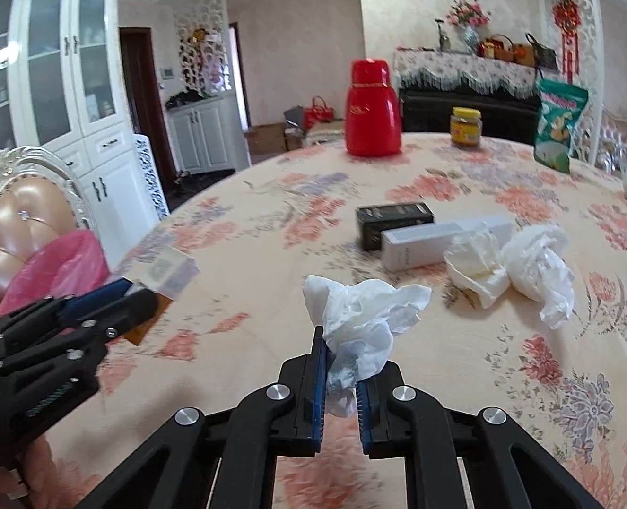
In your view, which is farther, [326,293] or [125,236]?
[125,236]

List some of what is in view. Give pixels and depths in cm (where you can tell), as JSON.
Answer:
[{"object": "carton", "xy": [170, 272], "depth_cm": 16.7}, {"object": "chair", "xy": [19, 209]}, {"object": "white box", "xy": [431, 242], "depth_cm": 27.5}, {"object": "black box", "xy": [393, 223], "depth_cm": 30.5}, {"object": "crumpled white tissue", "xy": [364, 317], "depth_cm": 10.3}]

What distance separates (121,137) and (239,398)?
6.552 ft

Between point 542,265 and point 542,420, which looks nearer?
point 542,420

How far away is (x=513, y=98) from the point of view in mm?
1759

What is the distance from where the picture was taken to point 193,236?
0.411 meters

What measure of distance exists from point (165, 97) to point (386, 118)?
330.2cm

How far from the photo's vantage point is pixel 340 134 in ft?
8.478

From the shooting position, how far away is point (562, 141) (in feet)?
1.583

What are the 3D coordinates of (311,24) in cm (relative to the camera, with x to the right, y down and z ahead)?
(-10.2, -312.2, 305.8)

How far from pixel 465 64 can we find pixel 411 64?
0.458 metres

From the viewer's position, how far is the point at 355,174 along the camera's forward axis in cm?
54.7

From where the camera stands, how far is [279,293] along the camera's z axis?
0.925ft

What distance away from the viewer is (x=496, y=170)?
1.723 ft

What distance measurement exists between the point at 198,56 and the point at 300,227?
3539 mm

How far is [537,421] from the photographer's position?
12.9 cm

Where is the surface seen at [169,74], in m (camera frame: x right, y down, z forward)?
(-1.772, -2.166, 2.713)

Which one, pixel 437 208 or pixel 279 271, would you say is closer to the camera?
pixel 279 271
